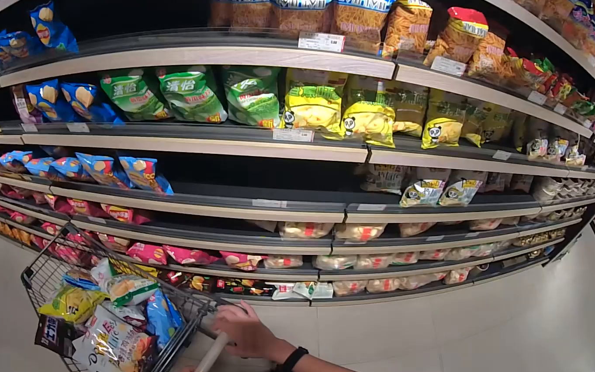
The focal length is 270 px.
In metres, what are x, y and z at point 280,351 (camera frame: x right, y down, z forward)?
(-0.027, 0.330, 0.465)

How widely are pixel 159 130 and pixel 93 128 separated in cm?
22.9

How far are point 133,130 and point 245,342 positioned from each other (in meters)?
0.632

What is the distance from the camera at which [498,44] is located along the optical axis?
48.5 cm

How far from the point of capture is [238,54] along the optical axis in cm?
48.5

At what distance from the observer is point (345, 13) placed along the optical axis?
454mm

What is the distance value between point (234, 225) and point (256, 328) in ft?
1.786

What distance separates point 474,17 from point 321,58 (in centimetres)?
38.2

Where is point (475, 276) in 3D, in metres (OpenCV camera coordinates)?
(1.272, 0.674, 1.546)

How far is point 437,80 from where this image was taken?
548 mm

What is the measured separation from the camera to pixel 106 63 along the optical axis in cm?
47.3

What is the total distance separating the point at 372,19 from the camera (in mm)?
446

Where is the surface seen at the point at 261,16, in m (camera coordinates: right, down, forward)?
(-0.072, -0.355, 0.485)

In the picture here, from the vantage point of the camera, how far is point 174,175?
1857mm

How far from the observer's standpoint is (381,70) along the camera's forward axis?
0.529 meters

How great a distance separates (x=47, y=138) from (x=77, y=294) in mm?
619

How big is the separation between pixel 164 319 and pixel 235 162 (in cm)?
138.0

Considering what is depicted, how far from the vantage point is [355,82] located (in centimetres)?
63.2
